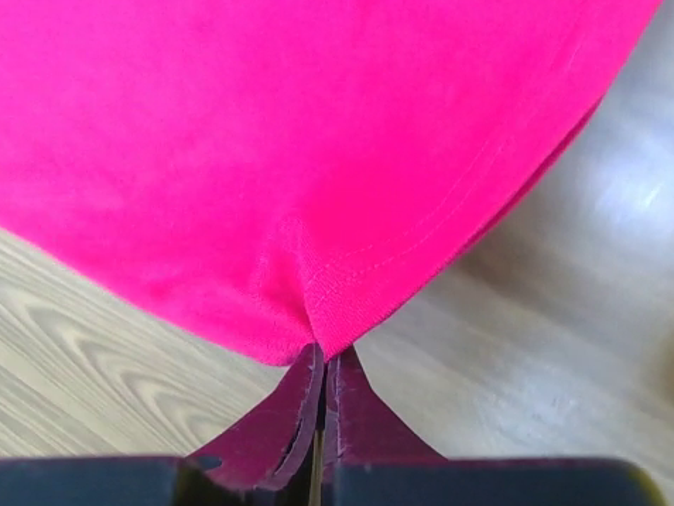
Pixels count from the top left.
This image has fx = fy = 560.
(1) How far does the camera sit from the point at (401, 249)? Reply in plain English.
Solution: It's about 21.4cm away.
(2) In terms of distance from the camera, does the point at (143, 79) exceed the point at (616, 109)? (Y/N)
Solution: Y
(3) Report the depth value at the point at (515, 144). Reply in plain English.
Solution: Roughly 19.9cm.
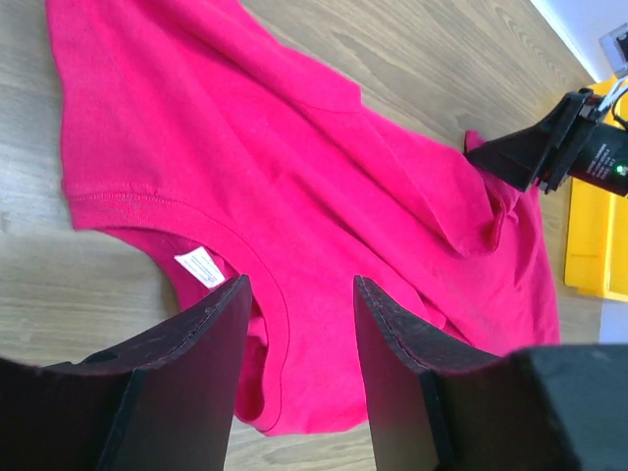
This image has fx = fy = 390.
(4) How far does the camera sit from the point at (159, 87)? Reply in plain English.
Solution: It's about 23.4cm away.
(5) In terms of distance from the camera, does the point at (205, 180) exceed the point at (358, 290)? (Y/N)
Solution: Y
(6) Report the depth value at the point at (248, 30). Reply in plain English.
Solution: Roughly 26.2cm.
